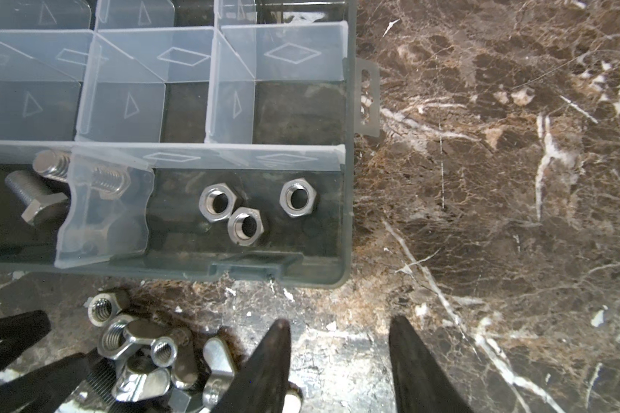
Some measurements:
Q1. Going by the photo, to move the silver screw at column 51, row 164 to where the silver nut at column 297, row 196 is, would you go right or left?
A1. Right

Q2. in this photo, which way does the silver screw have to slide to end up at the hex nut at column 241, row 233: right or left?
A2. Right

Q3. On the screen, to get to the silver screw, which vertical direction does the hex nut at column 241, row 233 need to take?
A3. Up

